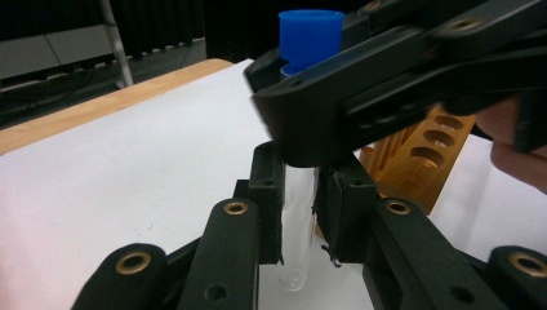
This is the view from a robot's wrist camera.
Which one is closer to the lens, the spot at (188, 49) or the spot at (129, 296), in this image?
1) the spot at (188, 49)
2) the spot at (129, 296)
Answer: 2) the spot at (129, 296)
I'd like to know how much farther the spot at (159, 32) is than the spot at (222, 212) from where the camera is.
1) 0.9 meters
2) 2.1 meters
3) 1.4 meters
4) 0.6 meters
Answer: 2) 2.1 meters
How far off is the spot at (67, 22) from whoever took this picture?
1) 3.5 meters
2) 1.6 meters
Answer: 2) 1.6 meters
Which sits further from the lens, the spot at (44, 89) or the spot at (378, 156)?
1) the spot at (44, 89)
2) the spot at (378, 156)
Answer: 1) the spot at (44, 89)
